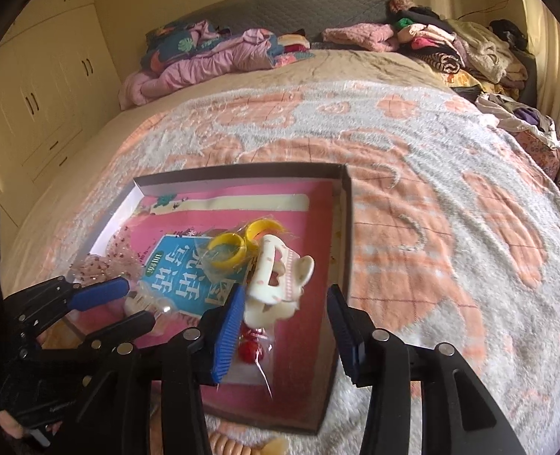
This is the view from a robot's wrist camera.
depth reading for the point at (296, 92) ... 489 mm.
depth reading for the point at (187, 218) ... 259 mm.
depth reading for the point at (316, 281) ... 181 mm.
